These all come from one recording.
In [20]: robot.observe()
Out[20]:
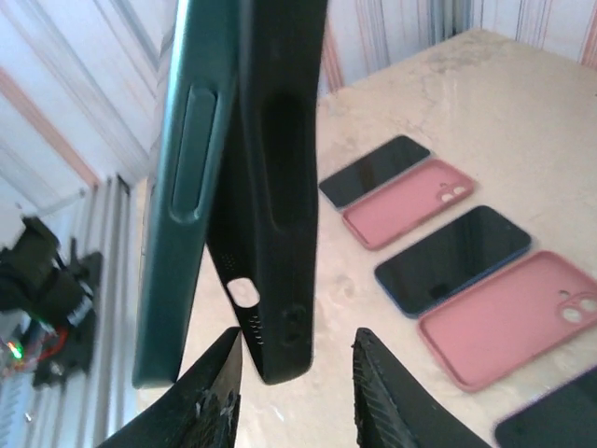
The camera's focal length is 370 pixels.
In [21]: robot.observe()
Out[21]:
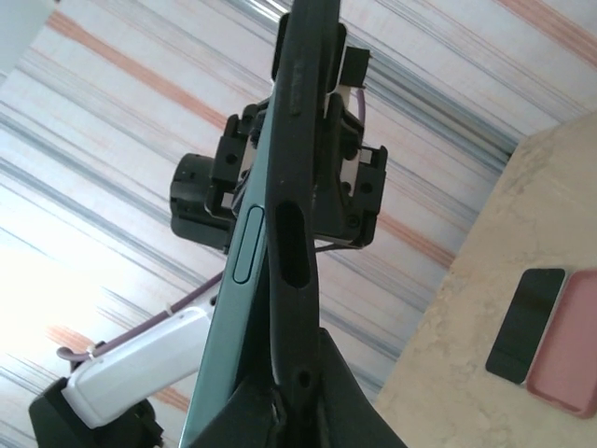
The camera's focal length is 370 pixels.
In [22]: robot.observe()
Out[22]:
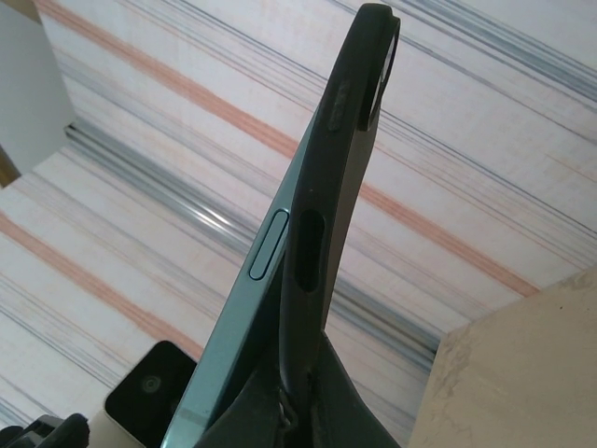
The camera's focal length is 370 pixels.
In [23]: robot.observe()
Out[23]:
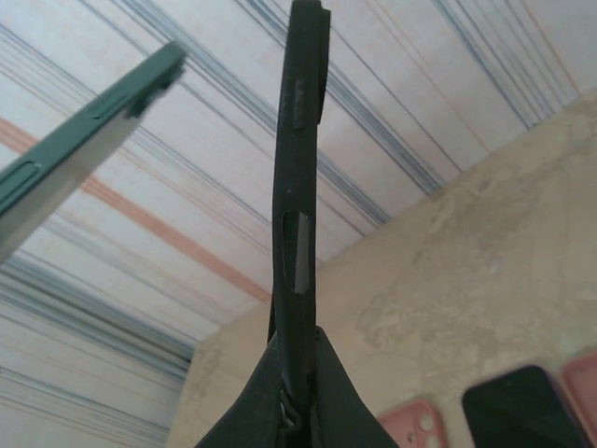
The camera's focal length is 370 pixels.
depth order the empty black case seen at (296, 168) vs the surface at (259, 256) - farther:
the surface at (259, 256)
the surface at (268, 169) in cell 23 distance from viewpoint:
49.5 centimeters
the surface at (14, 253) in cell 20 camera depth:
40.4 centimeters
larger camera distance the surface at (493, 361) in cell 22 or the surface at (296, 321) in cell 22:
the surface at (493, 361) in cell 22
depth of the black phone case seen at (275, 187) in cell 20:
7.2 centimeters
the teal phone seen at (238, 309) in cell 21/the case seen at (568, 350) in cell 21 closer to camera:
the teal phone
